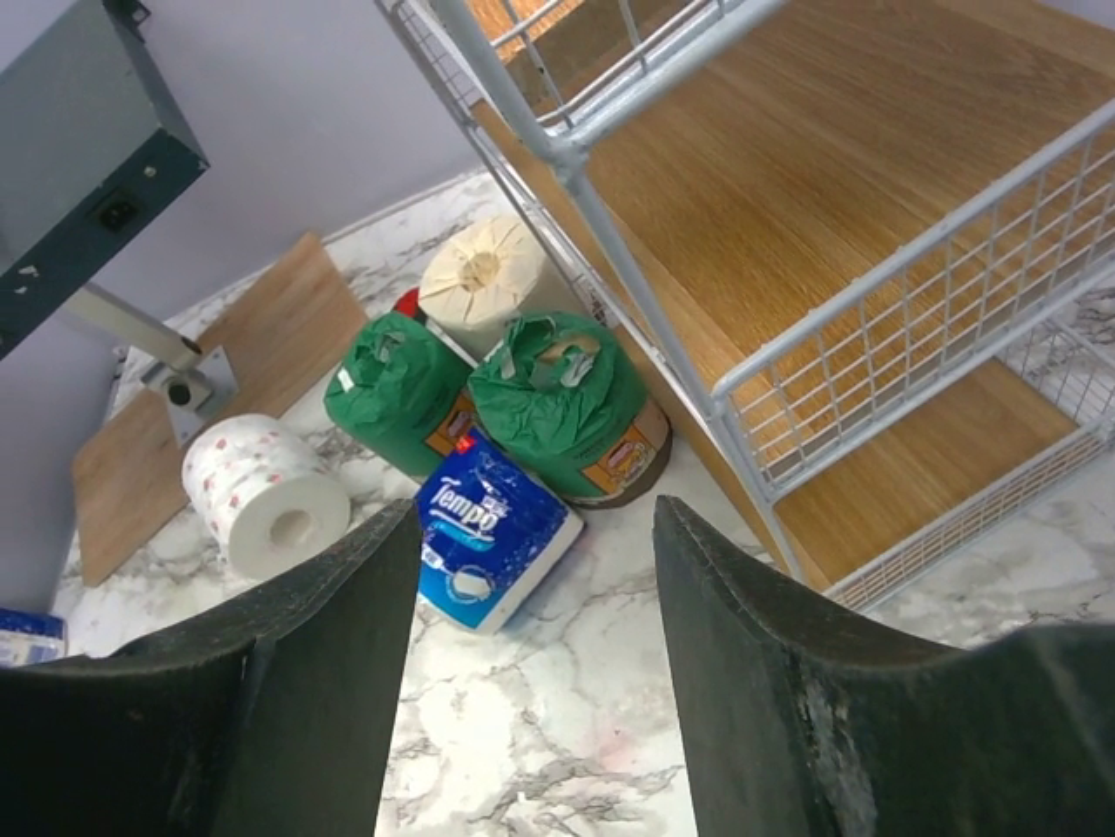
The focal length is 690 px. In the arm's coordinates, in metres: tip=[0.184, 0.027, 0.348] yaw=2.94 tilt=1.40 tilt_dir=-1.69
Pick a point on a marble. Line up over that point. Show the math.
Marble: at (535, 728)
Spot straight below the gripper: (798, 698)
Offset right in the picture ≈ -0.180 m
Offset up in the picture ≈ -0.007 m
Picture right, in the arm's axes = (cos(yaw), sin(yaw)) = (cos(2.94), sin(2.94)) = (-0.980, 0.200)
Picture up, in the arm's axes = (-sin(yaw), cos(yaw)) = (-0.200, -0.980)
Move = offset right * picture right + offset up * picture up = -0.180 * (-0.980, 0.200) + (-0.007) * (-0.200, -0.980) = (0.178, -0.029) m
Target = tip + move = (0.184, 0.027) + (0.178, -0.029) = (0.362, -0.002) m
Distance to move = sqrt(0.178^2 + (-0.029)^2) = 0.180 m
Lined up already (within 0.02 m)? 0.180 >= 0.02, so no
